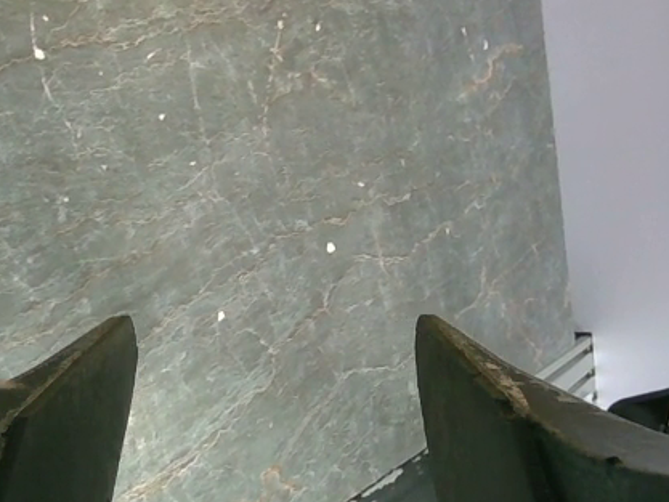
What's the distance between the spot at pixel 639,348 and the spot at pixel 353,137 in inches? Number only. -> 21.2
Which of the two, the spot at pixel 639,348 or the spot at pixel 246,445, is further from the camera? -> spot at pixel 639,348
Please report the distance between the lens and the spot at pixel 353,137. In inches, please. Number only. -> 15.8
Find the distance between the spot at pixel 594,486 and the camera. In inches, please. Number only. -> 2.6
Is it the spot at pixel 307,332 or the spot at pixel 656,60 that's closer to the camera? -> spot at pixel 307,332
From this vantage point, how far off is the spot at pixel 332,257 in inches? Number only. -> 14.8
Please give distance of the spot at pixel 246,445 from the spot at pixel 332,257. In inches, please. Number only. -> 4.8
